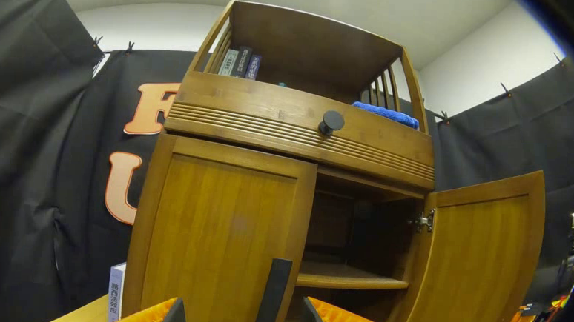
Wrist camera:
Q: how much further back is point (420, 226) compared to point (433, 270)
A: 8.3 centimeters
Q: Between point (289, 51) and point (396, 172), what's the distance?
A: 62.8 centimeters
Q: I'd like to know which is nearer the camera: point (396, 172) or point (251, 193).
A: point (251, 193)
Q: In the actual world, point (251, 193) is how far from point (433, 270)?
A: 39.3 centimeters
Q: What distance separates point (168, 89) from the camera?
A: 87.7 centimeters
